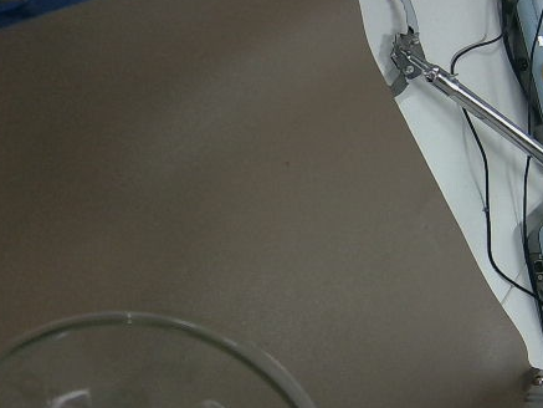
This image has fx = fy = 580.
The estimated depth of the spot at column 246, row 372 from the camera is 10.8 inches.
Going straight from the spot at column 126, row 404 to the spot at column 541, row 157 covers 22.1 inches.
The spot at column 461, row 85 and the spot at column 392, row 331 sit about 13.0 inches from each other.
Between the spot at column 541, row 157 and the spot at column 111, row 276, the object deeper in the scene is the spot at column 541, row 157.
